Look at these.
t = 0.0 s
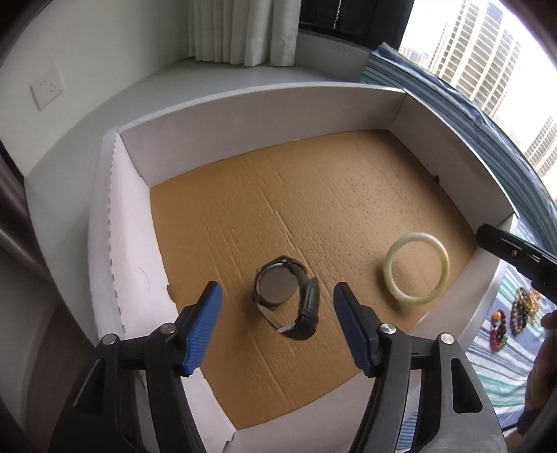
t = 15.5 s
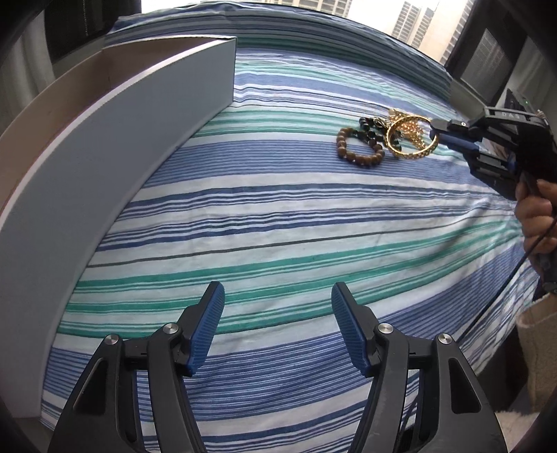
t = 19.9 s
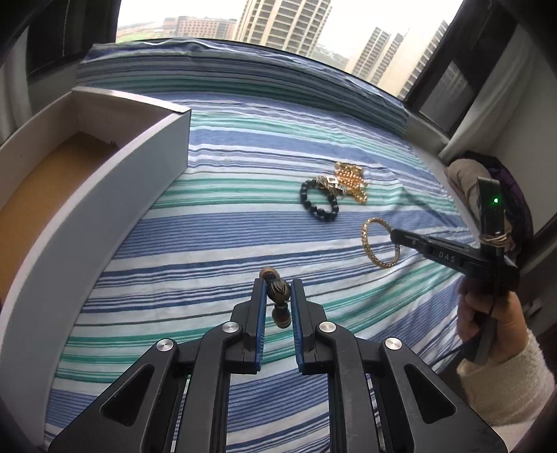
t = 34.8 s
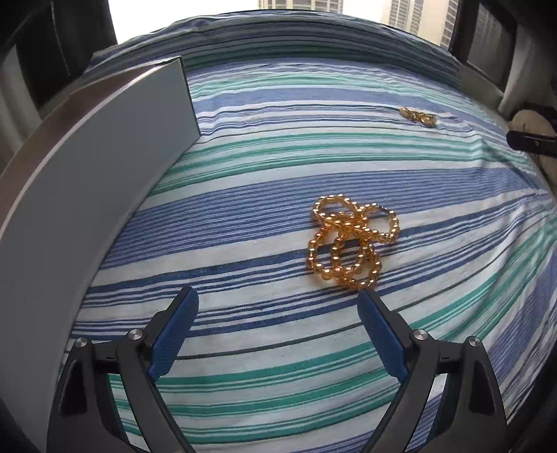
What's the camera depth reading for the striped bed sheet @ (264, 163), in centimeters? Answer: Approximately 19.3 centimeters
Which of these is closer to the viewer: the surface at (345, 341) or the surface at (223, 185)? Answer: The surface at (345, 341)
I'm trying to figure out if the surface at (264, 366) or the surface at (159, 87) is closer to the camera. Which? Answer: The surface at (264, 366)
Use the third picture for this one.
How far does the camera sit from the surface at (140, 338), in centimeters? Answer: Approximately 15.7 centimeters
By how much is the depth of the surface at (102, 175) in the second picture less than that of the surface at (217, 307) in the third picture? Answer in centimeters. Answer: 8.4 centimeters
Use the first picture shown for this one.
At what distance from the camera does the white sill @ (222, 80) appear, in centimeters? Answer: Approximately 43.2 centimeters
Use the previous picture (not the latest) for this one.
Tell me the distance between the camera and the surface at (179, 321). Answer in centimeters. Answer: Approximately 18.4 centimeters
